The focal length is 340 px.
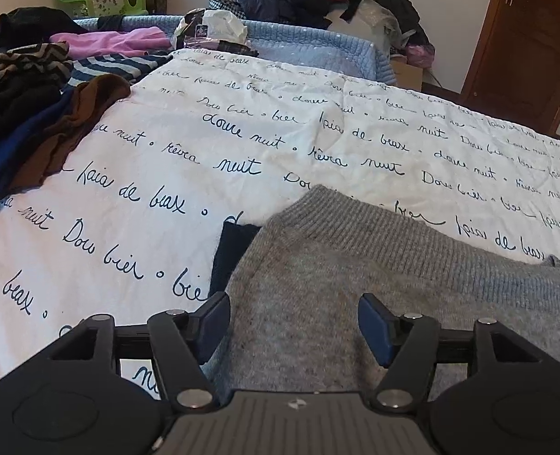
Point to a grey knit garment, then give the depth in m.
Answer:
(391, 278), 0.220 m

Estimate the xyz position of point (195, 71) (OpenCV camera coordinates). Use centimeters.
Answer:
(-13.6, -24.6, 49.0)

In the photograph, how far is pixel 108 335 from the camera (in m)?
0.081

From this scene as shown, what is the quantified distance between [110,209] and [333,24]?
5.674 feet

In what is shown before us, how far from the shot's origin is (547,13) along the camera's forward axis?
1.442 meters

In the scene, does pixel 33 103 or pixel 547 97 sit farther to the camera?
pixel 547 97

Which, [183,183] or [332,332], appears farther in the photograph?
[183,183]

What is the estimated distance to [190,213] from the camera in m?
0.265

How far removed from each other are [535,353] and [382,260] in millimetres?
176

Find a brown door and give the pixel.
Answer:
[542, 13]

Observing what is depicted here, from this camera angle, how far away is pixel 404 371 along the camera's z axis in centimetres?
6.8

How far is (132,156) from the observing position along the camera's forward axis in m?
0.311

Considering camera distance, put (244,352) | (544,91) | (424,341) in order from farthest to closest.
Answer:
(544,91)
(244,352)
(424,341)

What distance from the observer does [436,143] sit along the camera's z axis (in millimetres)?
407

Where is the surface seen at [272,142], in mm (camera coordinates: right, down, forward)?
(-9, -91, 359)

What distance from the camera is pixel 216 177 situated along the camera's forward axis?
11.90 inches

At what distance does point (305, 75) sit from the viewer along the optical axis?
53.3cm

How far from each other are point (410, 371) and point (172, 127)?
346mm

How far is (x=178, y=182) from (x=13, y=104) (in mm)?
222
